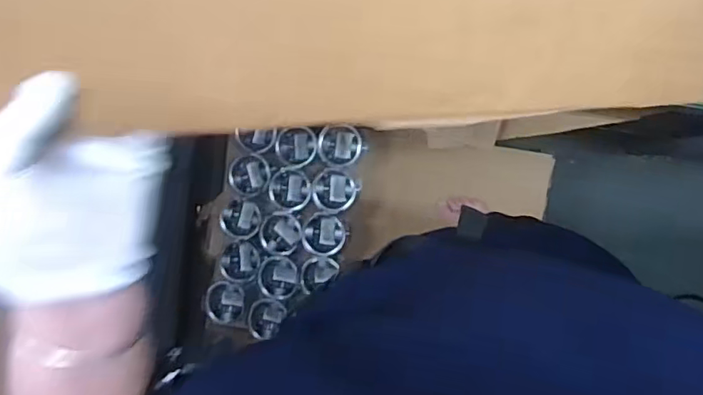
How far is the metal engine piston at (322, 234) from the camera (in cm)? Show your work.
Edge pixels: (302, 234), (348, 234)
Real span ~ 11.1 cm
Span in the image = 348 - 302 = 46 px
Focal length ~ 550 px
Depth = focal length * real span / span in the image = 550 * 11.1 / 46 = 132.7 cm
